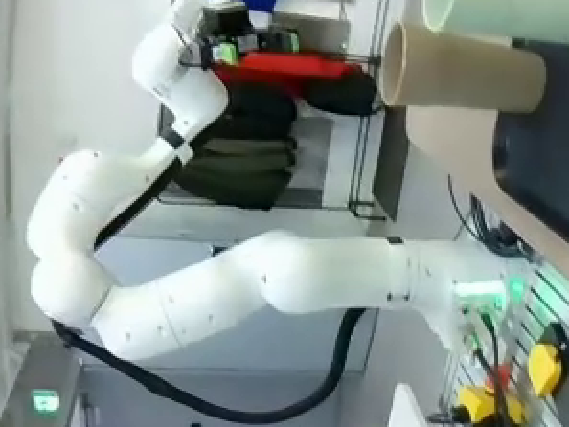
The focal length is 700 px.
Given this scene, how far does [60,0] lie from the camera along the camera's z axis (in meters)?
4.144

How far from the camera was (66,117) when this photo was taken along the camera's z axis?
4326mm

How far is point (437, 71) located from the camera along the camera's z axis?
61.6 cm

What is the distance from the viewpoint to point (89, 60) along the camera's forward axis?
4.225 metres

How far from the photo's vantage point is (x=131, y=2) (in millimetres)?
4120

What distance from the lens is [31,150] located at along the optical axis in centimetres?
439.0

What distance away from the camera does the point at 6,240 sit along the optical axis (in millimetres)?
4558

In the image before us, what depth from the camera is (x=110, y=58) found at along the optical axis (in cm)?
421.2
